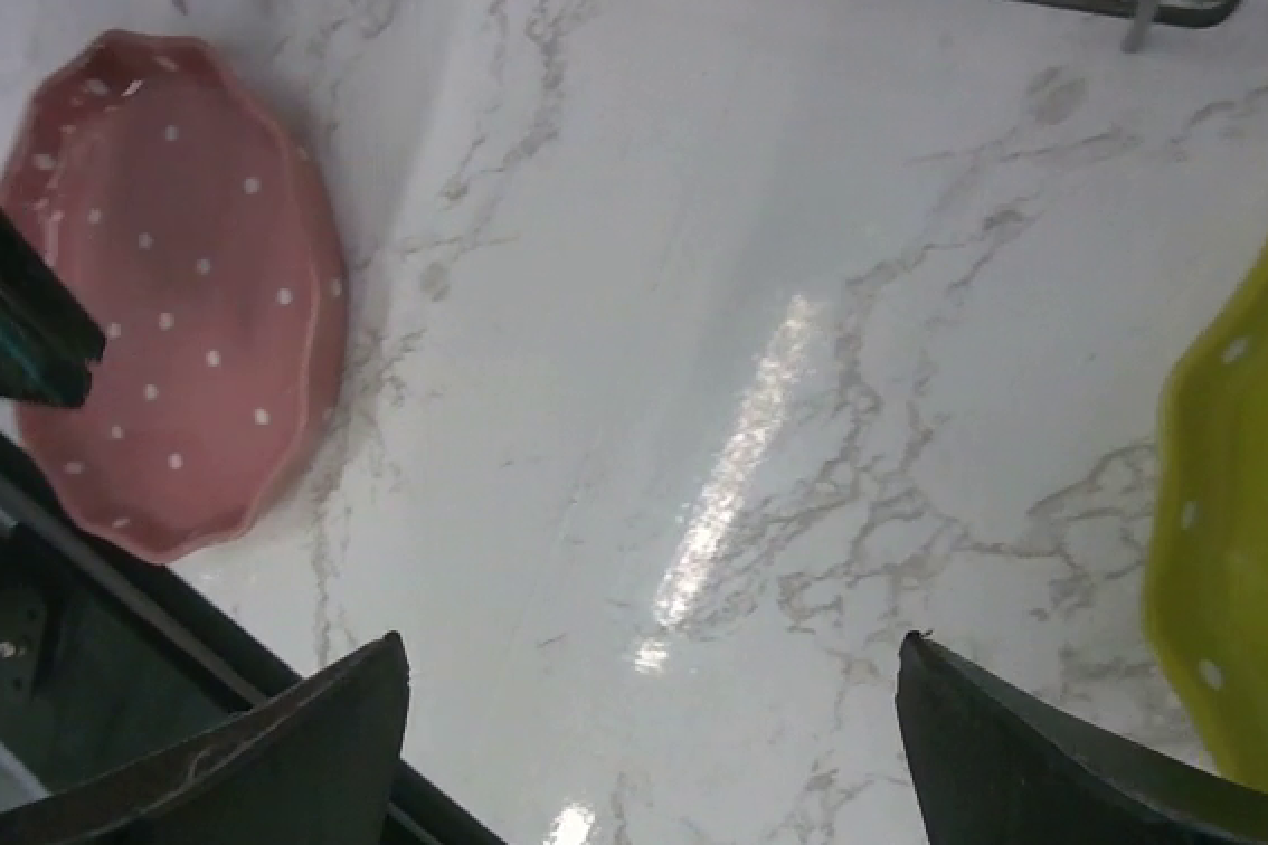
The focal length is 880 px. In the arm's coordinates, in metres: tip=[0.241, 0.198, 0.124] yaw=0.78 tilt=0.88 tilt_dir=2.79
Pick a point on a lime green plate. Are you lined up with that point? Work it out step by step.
Lime green plate: at (1264, 557)
Spot straight below the gripper: (834, 576)
Offset right in the image ≈ 0.101 m
Offset up in the image ≈ 0.011 m
Image right, in the arm's axes = (cos(yaw), sin(yaw)) = (cos(0.78), sin(0.78)) = (0.711, 0.703)
Image up, in the arm's axes = (-sin(yaw), cos(yaw)) = (-0.703, 0.711)
Move = offset right × image right + offset up × image up = 0.101 × (0.711, 0.703) + 0.011 × (-0.703, 0.711) = (0.064, 0.079) m
New position = tip + move = (0.241, 0.198) + (0.064, 0.079) = (0.305, 0.277) m
Length of the move = √(0.064² + 0.079²) = 0.102 m
Lined up (within 0.02 m)? 0.102 ≥ 0.02, so no
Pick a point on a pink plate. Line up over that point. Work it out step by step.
Pink plate: at (157, 188)
Spot straight below the gripper: (834, 576)
Offset right in the image ≈ -0.270 m
Offset up in the image ≈ 0.142 m
Image right, in the arm's axes = (cos(yaw), sin(yaw)) = (cos(0.78), sin(0.78)) = (0.711, 0.703)
Image up, in the arm's axes = (-sin(yaw), cos(yaw)) = (-0.703, 0.711)
Move = offset right × image right + offset up × image up = -0.270 × (0.711, 0.703) + 0.142 × (-0.703, 0.711) = (-0.292, -0.089) m
New position = tip + move = (0.241, 0.198) + (-0.292, -0.089) = (-0.051, 0.109) m
Length of the move = √((-0.292)² + (-0.089)²) = 0.305 m
Already lined up (within 0.02 m)? 0.305 ≥ 0.02, so no
